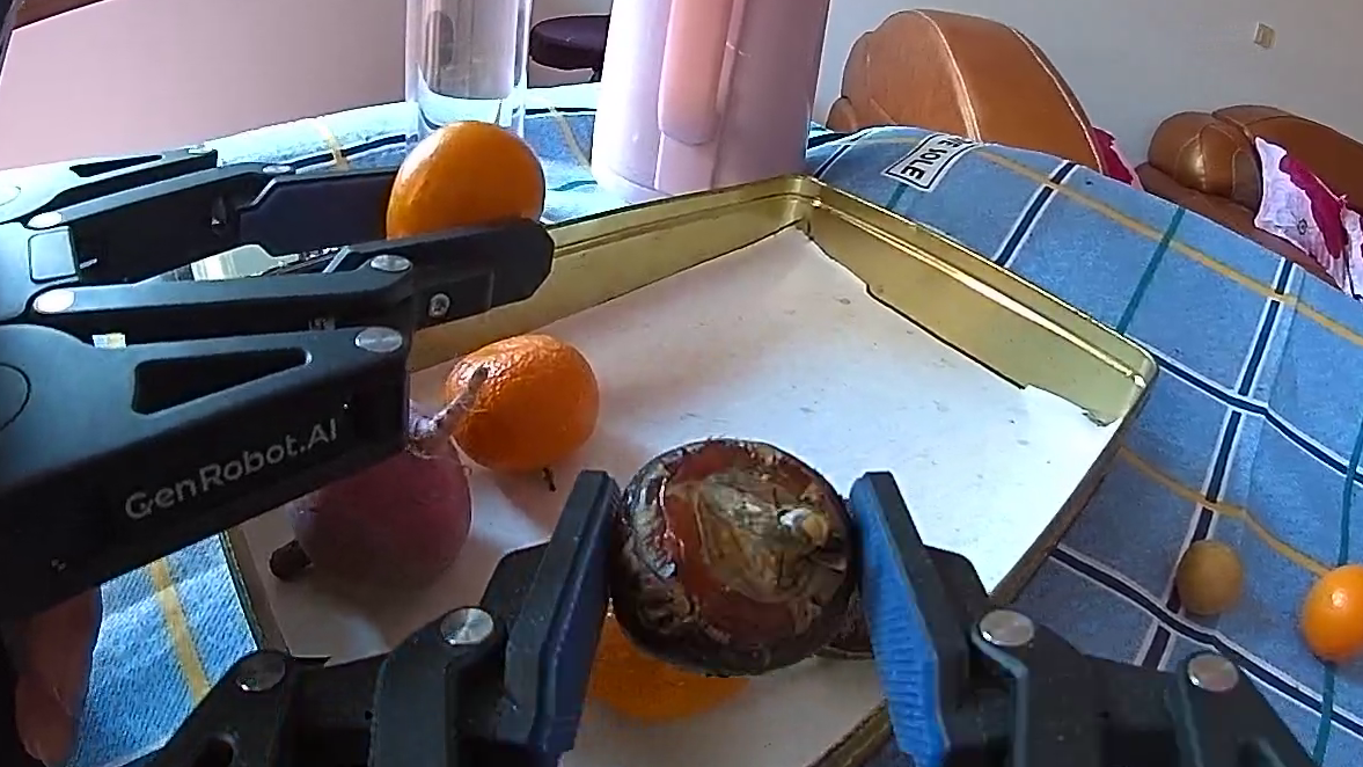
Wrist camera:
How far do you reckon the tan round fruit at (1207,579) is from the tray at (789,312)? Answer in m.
0.206 metres
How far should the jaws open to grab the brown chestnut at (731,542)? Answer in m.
0.037 metres
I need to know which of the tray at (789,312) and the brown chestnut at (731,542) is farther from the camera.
The tray
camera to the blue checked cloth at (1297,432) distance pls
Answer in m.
0.270 metres
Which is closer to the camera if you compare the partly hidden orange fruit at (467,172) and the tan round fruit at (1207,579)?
The partly hidden orange fruit
